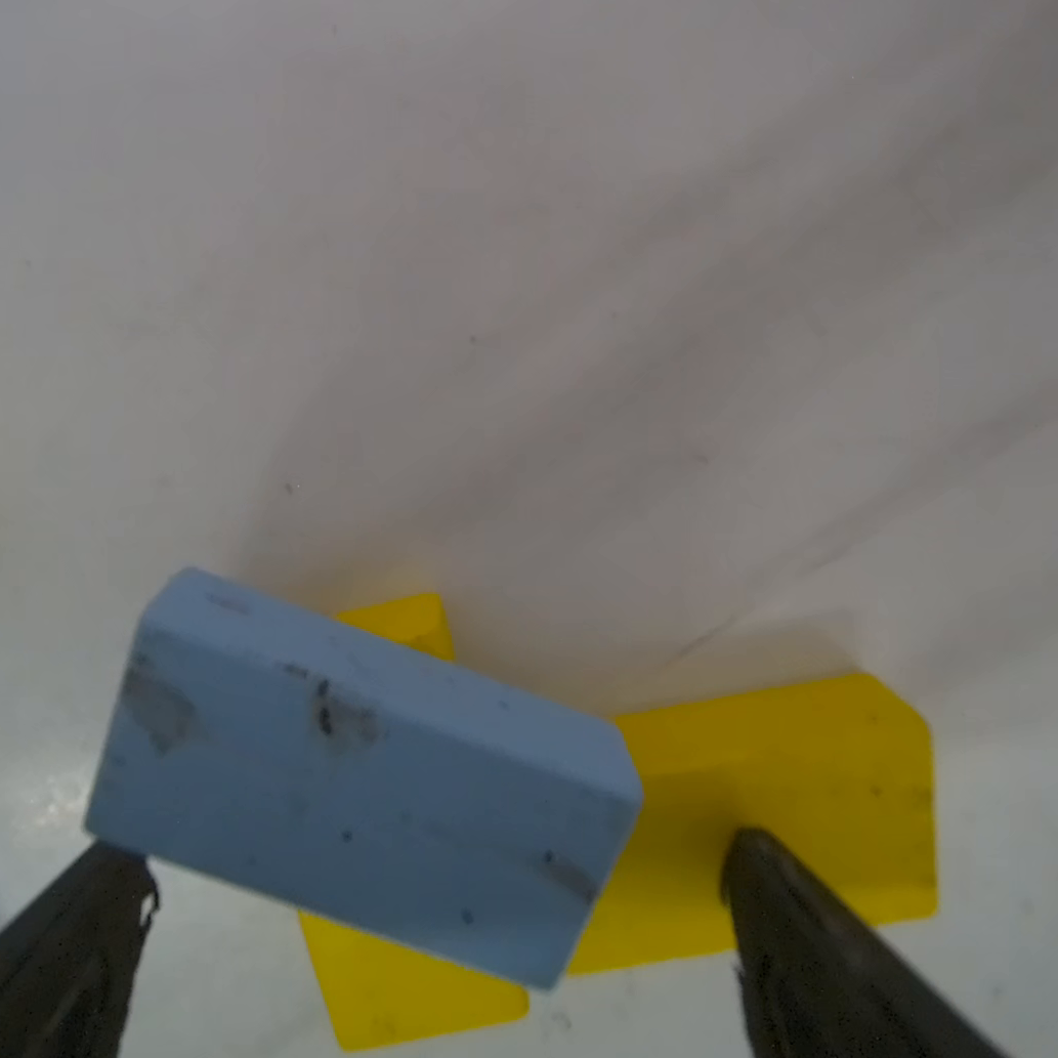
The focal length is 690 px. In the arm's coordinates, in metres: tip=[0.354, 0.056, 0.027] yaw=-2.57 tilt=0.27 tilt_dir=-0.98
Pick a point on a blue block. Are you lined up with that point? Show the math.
Blue block: at (332, 770)
Going straight down, the gripper lands at: (433, 794)
Offset right in the picture: about -0.010 m
Offset up in the picture: about 0.027 m
Picture right, in the arm's axes = (cos(yaw), sin(yaw)) = (cos(-2.57), sin(-2.57)) = (-0.841, -0.541)
Picture up, in the arm's axes = (-sin(yaw), cos(yaw)) = (0.541, -0.841)
Move = offset right * picture right + offset up * picture up = -0.010 * (-0.841, -0.541) + 0.027 * (0.541, -0.841) = (0.023, -0.017) m
New position = tip + move = (0.354, 0.056) + (0.023, -0.017) = (0.377, 0.039) m
Length of the move = sqrt(0.023^2 + (-0.017)^2) = 0.029 m
Lined up (within 0.02 m)? 0.029 >= 0.02, so no
